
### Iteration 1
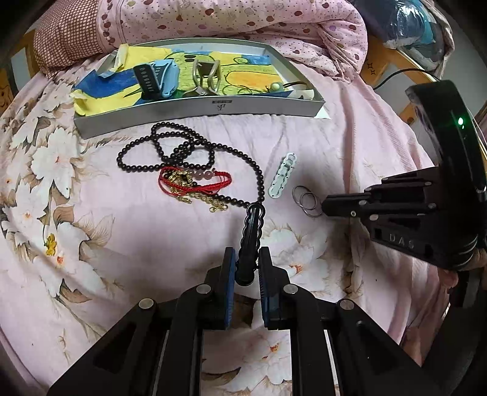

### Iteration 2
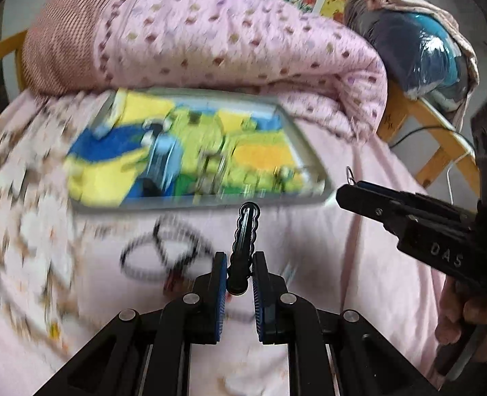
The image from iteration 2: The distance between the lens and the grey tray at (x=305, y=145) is thirty-five centimetres.
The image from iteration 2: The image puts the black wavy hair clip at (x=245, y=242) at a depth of twelve centimetres.
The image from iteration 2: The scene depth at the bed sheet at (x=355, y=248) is twenty-seven centimetres.
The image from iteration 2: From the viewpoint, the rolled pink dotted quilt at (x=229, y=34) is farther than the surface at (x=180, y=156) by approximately five centimetres.
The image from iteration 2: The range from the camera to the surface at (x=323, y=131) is forty-six centimetres.
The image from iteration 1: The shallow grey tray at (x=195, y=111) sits nineteen centimetres from the camera.
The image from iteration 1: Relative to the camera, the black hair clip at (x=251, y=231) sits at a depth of twelve centimetres.
